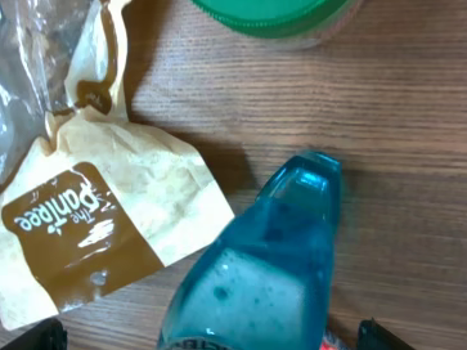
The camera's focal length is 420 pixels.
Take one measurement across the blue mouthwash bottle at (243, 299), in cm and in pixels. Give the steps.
Physical size ≈ 3.3 cm
Edges: (190, 271), (320, 340)
Size in pixels = √((320 − 190)² + (340 − 271)²) = 147 px
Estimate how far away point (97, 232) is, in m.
0.199
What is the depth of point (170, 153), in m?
0.190
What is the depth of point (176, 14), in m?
0.217
